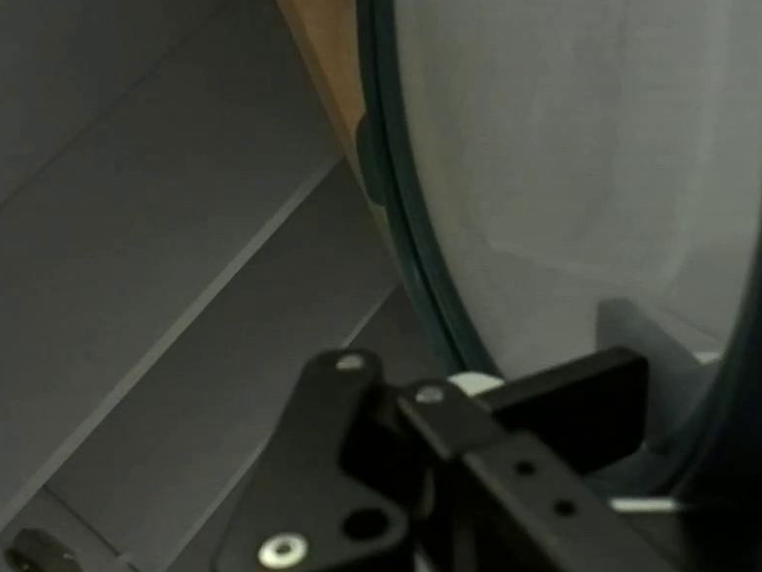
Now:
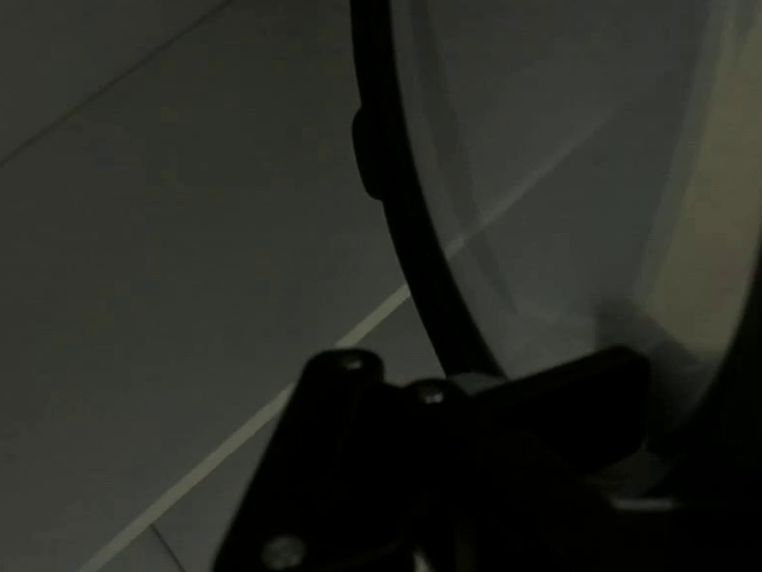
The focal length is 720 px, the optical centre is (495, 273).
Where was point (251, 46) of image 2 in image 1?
[94, 172]
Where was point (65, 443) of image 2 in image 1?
[4, 429]
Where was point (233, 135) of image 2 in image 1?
[89, 229]
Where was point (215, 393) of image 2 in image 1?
[95, 381]
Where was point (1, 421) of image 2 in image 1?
out of view
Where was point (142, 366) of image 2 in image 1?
[47, 375]
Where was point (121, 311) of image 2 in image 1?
[29, 347]
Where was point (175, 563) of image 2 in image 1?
[103, 546]
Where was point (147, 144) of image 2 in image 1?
[33, 245]
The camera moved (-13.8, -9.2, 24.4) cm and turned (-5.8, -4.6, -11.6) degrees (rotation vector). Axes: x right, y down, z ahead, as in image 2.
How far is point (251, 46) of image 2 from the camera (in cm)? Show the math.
Same point in image 1: (94, 172)
Lens distortion: small
With the camera's turn undone = (94, 172) rotated by (5.8, 4.6, 11.6) degrees = (192, 30)
Shift in x = 192 − 251 = -59 px
Pixels from centre = 192 − 495 = -303 px
Depth = (focal length × move right − pixels from centre × move ahead) ÷ shift = (720 × (-13.8) − (-303) × 24.4) ÷ (-59) = (-9936 − (-7393.2)) ÷ (-59) = -2542.8 ÷ (-59) = 43.1 cm
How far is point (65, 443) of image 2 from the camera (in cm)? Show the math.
Same point in image 1: (4, 429)
Lens distortion: small
With the camera's turn undone = (4, 429) rotated by (5.8, 4.6, 11.6) degrees = (76, 259)
Shift in y = 259 − 443 = -184 px
Pixels from centre = 259 − 273 = -14 px
Depth = (focal length × move down − pixels from centre × move ahead) ÷ shift = (720 × (-9.2) − (-14) × 24.4) ÷ (-184) = (-6624 − (-341.6)) ÷ (-184) = -6282.4 ÷ (-184) = 34.1 cm
